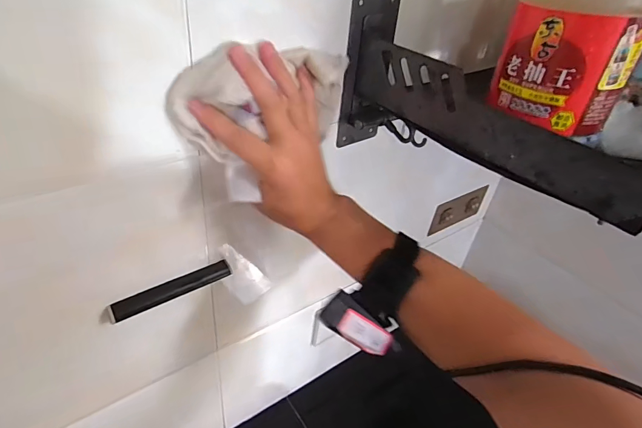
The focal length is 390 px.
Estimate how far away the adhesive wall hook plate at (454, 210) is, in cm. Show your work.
Opposite edges: (427, 235), (488, 185)
Actual size ≈ 14.4 cm
Apparent size = sqrt((488 - 427)^2 + (235 - 185)^2) = 79 px
Depth = focal length * actual size / apparent size = 390 * 14.4 / 79 = 71.1 cm
